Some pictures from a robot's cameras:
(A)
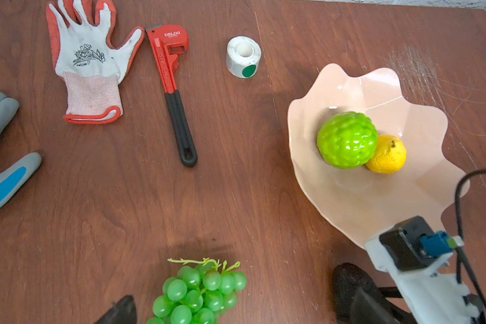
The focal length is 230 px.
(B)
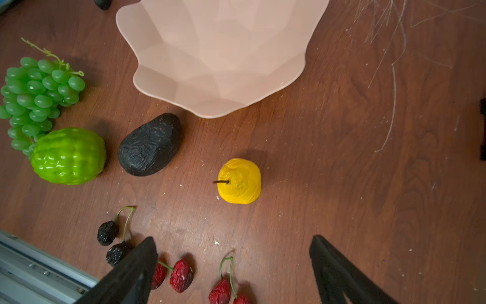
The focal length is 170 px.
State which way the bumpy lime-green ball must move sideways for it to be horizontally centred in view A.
left
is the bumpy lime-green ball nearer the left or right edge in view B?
left
